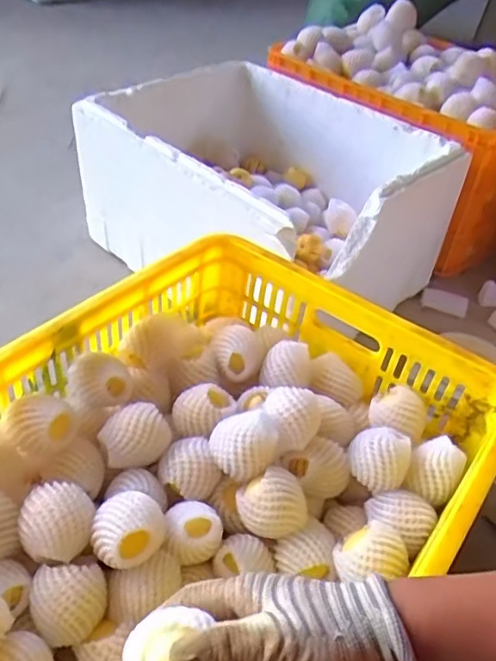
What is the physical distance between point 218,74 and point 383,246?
1.565ft

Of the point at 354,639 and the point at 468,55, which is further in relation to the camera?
the point at 468,55

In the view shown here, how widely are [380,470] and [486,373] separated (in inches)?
6.03

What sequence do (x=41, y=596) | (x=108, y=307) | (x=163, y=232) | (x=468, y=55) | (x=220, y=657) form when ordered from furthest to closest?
(x=468, y=55)
(x=163, y=232)
(x=108, y=307)
(x=41, y=596)
(x=220, y=657)

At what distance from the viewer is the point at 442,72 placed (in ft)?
4.366

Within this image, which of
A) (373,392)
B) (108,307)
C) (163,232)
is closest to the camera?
(108,307)

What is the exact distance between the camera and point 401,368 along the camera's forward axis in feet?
2.209

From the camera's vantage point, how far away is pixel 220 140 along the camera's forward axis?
1305 mm

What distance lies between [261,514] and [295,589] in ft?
0.645

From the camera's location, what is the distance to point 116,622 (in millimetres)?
480

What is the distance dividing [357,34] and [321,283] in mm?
937

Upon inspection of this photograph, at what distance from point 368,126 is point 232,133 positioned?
0.303 meters

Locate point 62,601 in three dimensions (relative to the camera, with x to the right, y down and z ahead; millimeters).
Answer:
(-151, 221, 462)

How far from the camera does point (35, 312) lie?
1065mm

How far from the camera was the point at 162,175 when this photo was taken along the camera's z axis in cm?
95.7

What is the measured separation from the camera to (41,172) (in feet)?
4.729

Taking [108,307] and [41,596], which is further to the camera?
[108,307]

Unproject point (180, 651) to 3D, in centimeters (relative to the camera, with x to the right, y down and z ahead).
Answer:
(-3.6, 17.0, 30.2)

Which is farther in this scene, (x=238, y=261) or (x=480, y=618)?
(x=238, y=261)

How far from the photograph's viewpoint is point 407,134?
3.584 feet

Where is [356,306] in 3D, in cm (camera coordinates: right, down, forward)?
(12.4, -2.7, 67.4)

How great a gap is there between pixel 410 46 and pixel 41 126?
96.9 centimetres

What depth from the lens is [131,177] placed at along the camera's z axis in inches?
40.63
